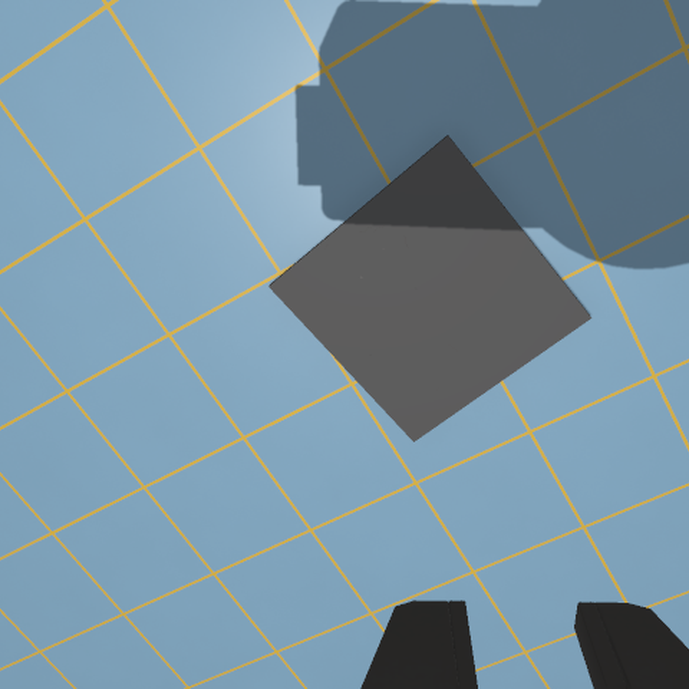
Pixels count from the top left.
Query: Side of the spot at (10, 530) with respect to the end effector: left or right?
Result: left
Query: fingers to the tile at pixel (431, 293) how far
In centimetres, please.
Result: 17.0
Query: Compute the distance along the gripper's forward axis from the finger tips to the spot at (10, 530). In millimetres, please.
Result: 185
